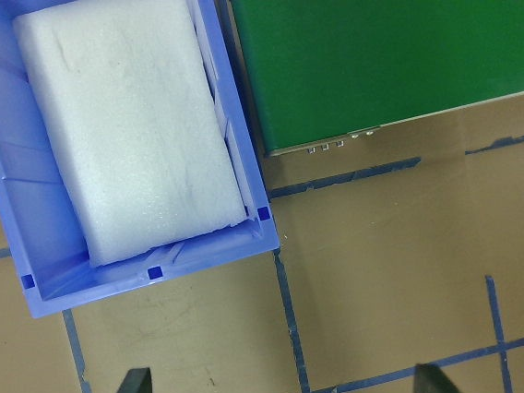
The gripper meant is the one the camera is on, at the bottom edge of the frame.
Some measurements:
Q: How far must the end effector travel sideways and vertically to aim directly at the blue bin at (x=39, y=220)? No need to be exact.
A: Left by 187 mm / up by 38 mm.
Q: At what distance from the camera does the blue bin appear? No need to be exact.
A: Around 360 mm.
